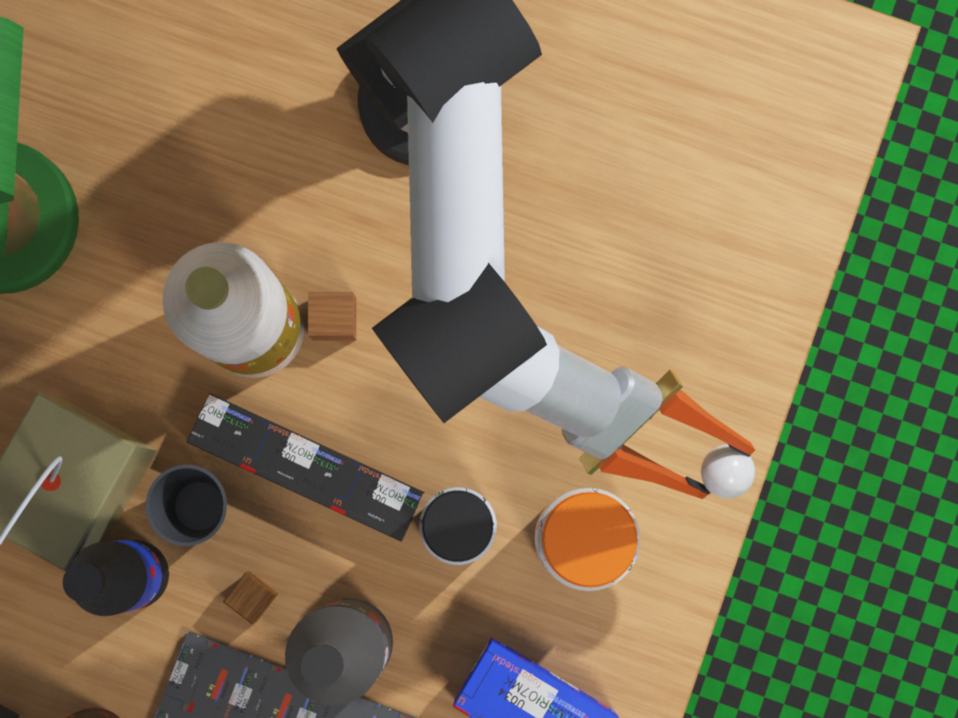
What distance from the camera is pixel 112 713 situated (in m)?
1.75

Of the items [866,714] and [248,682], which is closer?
[248,682]

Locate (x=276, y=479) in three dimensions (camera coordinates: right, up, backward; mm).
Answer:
(-174, -104, -1729)

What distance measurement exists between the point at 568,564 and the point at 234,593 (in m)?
0.30

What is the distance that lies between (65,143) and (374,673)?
56.9cm

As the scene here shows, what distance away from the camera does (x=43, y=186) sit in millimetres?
1752

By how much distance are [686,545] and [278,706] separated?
38.1cm

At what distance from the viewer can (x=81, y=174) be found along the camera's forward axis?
178.8cm

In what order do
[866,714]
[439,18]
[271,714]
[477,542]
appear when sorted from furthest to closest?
[866,714] → [271,714] → [477,542] → [439,18]

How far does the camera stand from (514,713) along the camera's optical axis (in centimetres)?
167.4

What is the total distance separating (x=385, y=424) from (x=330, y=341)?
0.09 m

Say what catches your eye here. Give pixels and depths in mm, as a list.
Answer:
- bottle (233, 310): 1501 mm

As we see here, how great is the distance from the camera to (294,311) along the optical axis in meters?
1.69

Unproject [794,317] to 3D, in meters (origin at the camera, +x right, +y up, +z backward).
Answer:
(0.278, 0.037, -1.776)

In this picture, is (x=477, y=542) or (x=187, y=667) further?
(x=187, y=667)

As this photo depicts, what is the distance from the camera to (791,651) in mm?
2489

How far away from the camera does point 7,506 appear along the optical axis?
165.4 centimetres

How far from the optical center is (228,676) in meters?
1.74
